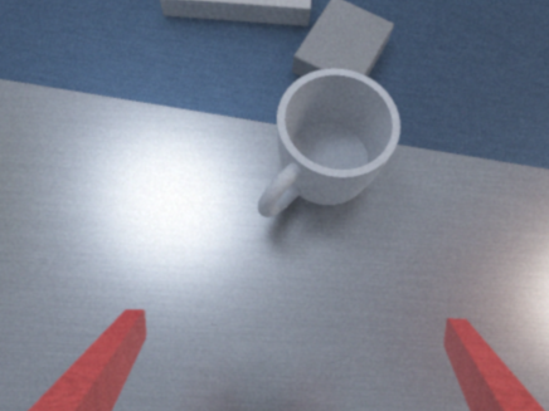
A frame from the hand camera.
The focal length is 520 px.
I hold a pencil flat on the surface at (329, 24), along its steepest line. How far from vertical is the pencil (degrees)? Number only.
90
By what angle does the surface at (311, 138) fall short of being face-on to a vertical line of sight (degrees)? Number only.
0
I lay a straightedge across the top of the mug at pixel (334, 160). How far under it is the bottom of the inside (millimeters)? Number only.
51
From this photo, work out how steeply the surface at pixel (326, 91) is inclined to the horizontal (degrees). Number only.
87
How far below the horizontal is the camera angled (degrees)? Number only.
69
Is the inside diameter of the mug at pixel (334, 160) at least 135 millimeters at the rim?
nope
